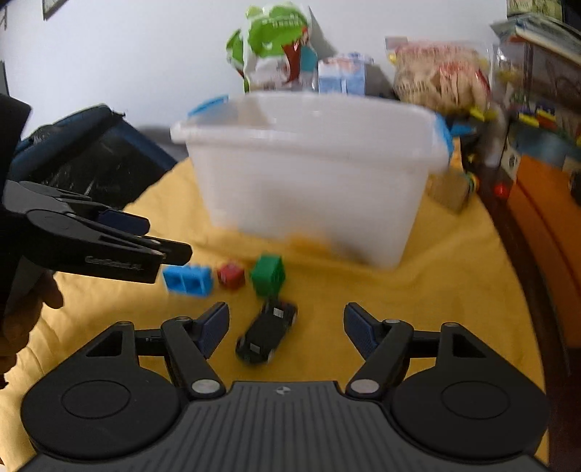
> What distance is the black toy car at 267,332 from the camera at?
About 0.207 m from the camera.
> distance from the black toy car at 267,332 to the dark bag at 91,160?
Roughly 0.962 m in a straight line.
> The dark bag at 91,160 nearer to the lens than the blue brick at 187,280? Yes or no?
no
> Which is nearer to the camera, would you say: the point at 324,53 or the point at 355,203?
That would be the point at 355,203.
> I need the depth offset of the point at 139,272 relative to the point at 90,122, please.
That's about -0.321 m.
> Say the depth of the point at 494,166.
Looks like 0.511 m.
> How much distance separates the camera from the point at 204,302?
Approximately 0.249 m.
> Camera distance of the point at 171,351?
The camera is 0.070 m from the point at 171,351.
